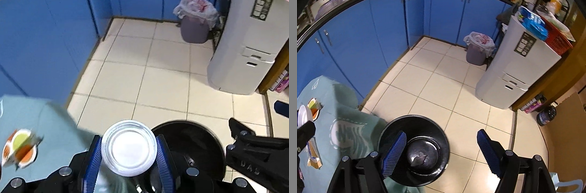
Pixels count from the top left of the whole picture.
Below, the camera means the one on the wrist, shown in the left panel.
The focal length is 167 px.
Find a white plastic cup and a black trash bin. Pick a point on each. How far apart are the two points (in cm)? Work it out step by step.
White plastic cup: at (128, 147), depth ≈ 11.9 cm
Black trash bin: at (205, 141), depth ≈ 40.5 cm
Difference across the image ≈ 21.7 cm
Depth difference = 40.5 - 11.9 = 28.6 cm
Straight-line distance = √(difference across the image² + depth difference²) = √(21.7² + 28.6²) = 35.9 cm
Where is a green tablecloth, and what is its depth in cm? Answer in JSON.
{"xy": [26, 111], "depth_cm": 28.6}
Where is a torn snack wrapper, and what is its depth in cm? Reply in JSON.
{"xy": [21, 147], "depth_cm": 21.5}
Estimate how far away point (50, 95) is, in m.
0.809
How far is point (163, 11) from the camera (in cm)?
123.6
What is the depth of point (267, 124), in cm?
78.1
